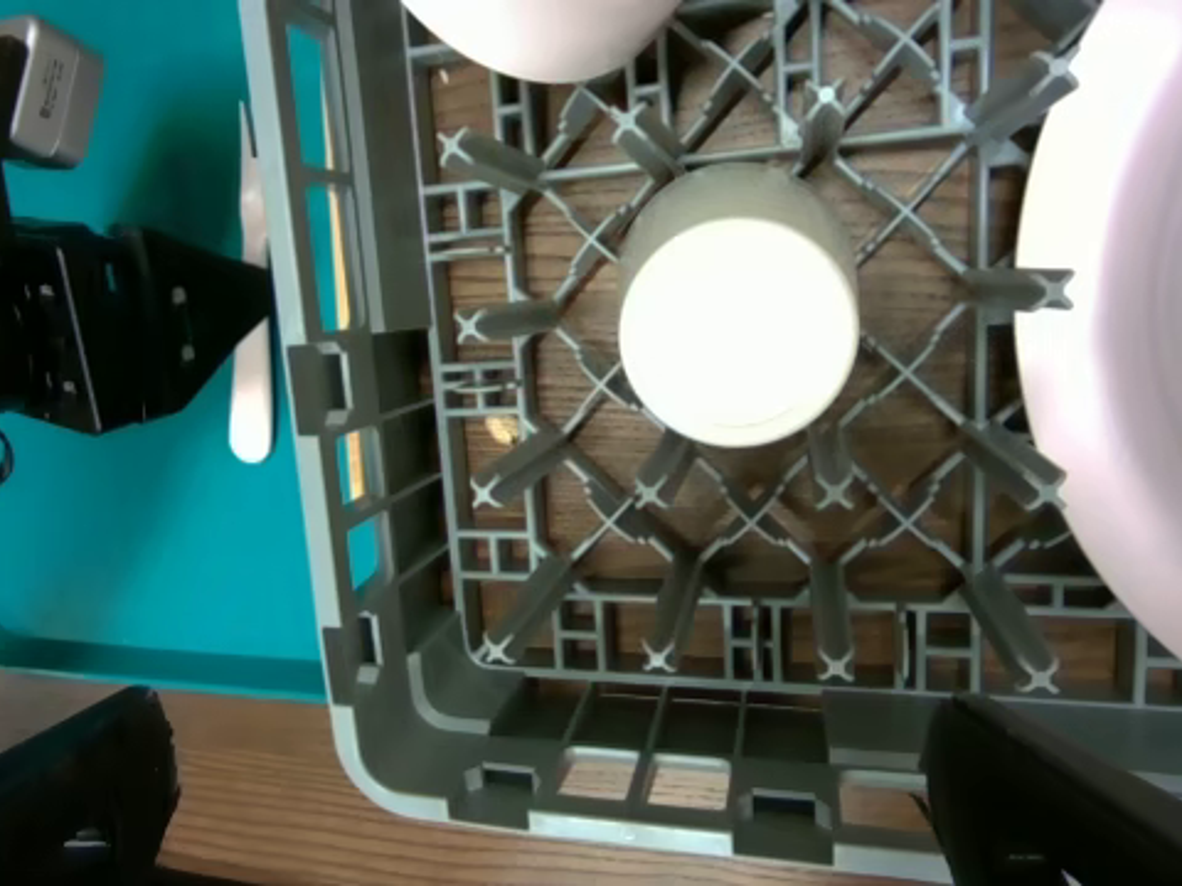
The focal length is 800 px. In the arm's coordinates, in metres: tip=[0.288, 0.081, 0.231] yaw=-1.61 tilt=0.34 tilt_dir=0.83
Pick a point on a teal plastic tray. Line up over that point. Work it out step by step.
Teal plastic tray: at (121, 569)
Spot straight below the gripper: (709, 411)
Gap right in the picture ~ -0.305 m
Gap up in the picture ~ -0.103 m
Picture right, in the arm's axes = (cos(yaw), sin(yaw)) = (cos(-1.61), sin(-1.61)) = (-0.039, -0.999)
Picture up, in the arm's axes = (-sin(yaw), cos(yaw)) = (0.999, -0.039)
Move = gap right * picture right + gap up * picture up = -0.305 * (-0.039, -0.999) + (-0.103) * (0.999, -0.039) = (-0.091, 0.309) m
Goal = tip + move = (0.288, 0.081) + (-0.091, 0.309) = (0.197, 0.390) m
Length of the move = sqrt((-0.091)**2 + 0.309**2) = 0.322 m
Lined up before moving (within 0.02 m)? 0.322 >= 0.02, so no
